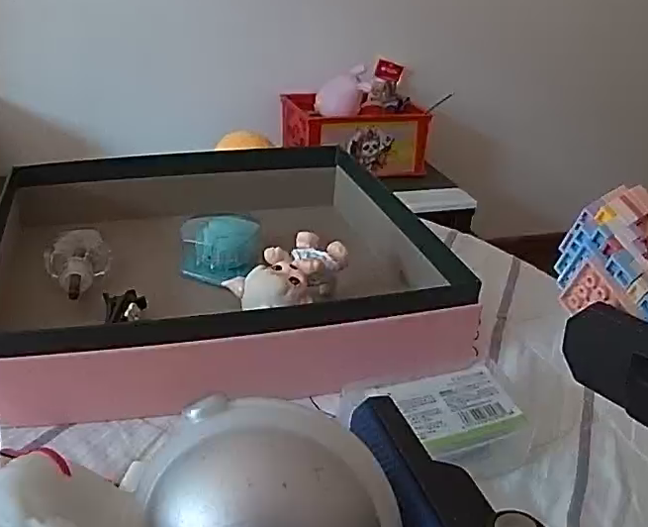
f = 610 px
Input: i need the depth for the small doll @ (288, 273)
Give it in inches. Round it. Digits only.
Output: 14
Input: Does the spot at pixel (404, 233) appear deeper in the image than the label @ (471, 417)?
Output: yes
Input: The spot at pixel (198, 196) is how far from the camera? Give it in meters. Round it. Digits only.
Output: 0.50
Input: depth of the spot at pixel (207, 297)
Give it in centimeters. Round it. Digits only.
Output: 40
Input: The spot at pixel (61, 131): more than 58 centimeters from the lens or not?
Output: yes
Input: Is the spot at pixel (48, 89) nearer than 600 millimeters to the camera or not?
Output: no
